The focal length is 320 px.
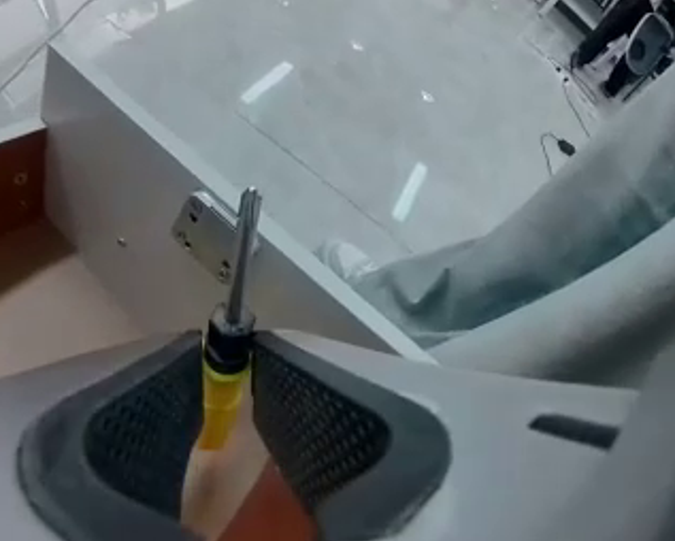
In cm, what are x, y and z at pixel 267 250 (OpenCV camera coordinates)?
(-3.0, -0.8, 14.0)

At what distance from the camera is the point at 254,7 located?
2.787ft

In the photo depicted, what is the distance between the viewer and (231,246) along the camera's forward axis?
0.136 metres

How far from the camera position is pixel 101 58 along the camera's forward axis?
55.8cm

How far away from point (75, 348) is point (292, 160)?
0.704 meters

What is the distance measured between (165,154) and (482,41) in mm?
2016

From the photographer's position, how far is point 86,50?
53.7cm

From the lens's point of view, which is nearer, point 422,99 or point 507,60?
point 422,99

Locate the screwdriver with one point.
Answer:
(218, 403)

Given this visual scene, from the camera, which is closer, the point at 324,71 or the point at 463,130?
the point at 324,71

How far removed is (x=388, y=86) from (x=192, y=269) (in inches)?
43.83

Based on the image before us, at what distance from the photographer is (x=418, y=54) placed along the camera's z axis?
46.54 inches

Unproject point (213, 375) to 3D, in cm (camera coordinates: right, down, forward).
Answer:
(-4.0, 3.8, 10.7)

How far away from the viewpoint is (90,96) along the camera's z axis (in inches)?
4.27

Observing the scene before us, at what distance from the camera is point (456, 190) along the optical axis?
3.450 ft

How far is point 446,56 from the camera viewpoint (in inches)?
50.38

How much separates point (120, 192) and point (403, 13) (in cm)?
164.9

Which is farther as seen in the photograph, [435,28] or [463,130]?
[435,28]
